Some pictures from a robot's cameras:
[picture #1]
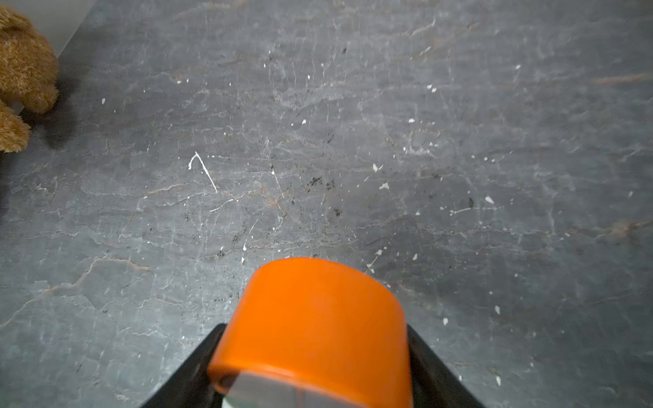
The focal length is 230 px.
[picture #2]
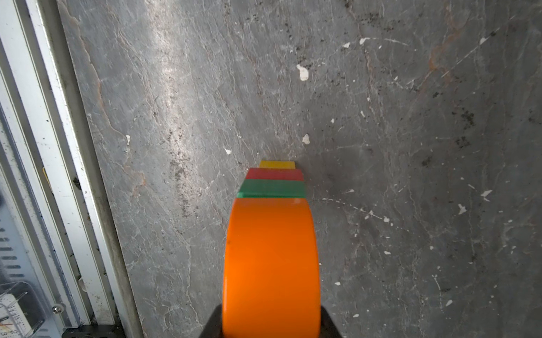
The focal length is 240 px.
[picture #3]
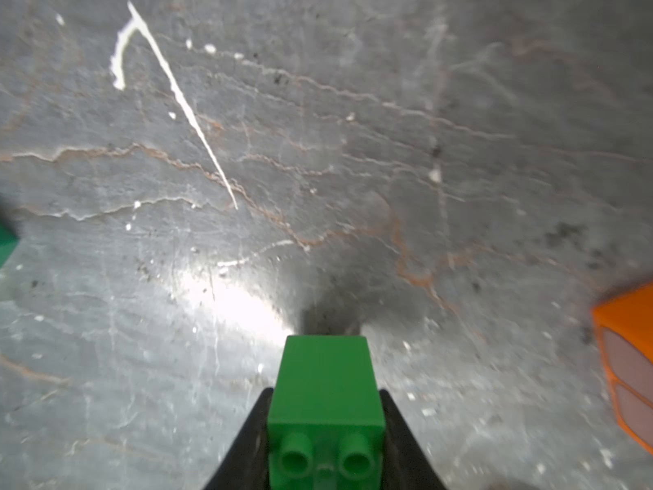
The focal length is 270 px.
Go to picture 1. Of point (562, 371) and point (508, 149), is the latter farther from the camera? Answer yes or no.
Yes.
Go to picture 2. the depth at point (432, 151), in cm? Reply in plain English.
Roughly 21.6 cm from the viewpoint.
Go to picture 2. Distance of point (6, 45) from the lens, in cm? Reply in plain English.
About 19.9 cm.
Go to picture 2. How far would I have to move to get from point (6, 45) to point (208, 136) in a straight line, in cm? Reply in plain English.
17.2 cm
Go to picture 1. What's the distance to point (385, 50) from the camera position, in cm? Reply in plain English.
The depth is 32.4 cm.
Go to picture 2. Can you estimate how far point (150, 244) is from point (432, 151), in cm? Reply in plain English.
I'd say 29.1 cm.
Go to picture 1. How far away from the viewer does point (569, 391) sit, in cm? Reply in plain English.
20.1 cm, roughly.
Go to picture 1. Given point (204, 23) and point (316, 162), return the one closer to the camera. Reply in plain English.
Closer: point (316, 162)
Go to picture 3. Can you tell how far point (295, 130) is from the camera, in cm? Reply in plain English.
About 10.0 cm.
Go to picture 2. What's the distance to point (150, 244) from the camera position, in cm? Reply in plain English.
It's about 25.0 cm away.
